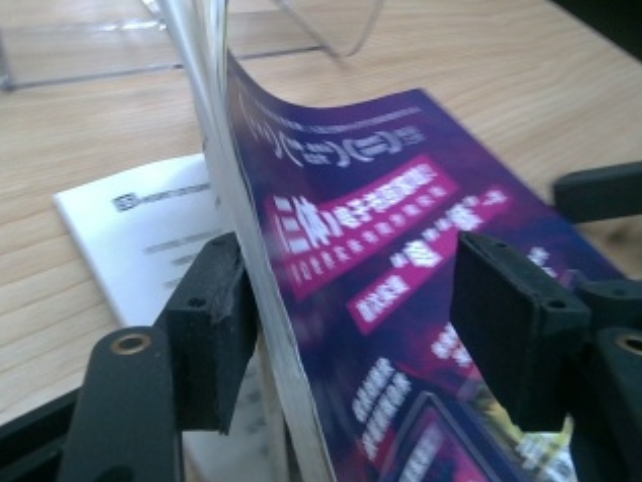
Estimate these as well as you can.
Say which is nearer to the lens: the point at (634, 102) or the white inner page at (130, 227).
white inner page at (130, 227)
